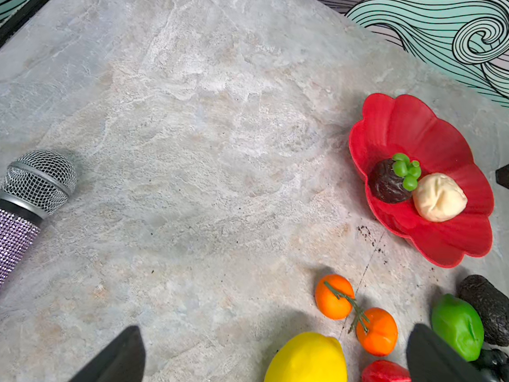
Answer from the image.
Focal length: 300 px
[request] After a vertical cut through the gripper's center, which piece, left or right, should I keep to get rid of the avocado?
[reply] left
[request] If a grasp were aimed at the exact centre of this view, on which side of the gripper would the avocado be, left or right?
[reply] right
